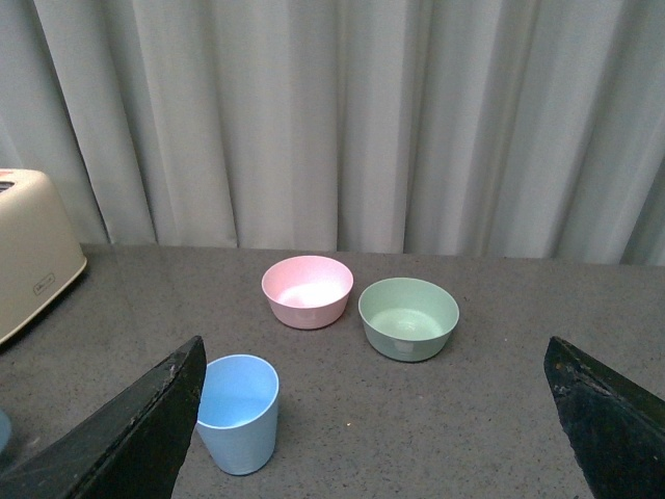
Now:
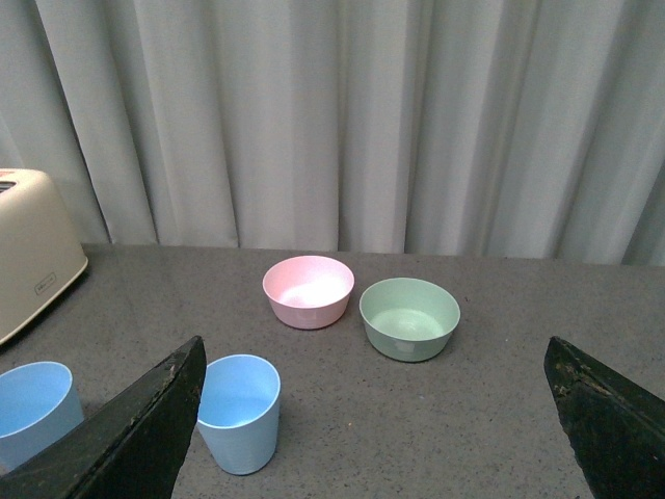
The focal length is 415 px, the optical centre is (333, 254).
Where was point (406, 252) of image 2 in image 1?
[405, 251]
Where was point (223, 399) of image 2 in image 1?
[222, 399]
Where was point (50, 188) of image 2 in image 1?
[49, 189]
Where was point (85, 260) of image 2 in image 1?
[84, 260]
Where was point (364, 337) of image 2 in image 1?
[363, 337]
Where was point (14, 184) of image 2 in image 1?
[12, 184]
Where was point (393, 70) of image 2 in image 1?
[391, 70]
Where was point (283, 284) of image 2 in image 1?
[281, 284]
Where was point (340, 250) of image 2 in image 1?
[339, 250]
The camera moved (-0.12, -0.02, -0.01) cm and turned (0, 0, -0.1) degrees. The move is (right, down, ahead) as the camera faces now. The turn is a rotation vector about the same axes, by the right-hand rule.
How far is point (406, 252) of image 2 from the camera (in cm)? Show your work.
Same point in image 1: (405, 251)
Lens distortion: small
With the camera's turn undone = (405, 251) rotated by (0, 0, 0.1) degrees = (405, 251)
Parallax in x = 405 − 406 = -1 px, too small to triangulate
Estimated depth ≈ 73.9 cm
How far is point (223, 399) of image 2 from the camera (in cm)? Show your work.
Same point in image 1: (222, 399)
Lens distortion: small
With the camera's turn undone = (222, 399) rotated by (0, 0, 0.1) degrees = (222, 399)
Parallax in x = 222 − 223 = -1 px, too small to triangulate
Estimated depth ≈ 38.9 cm
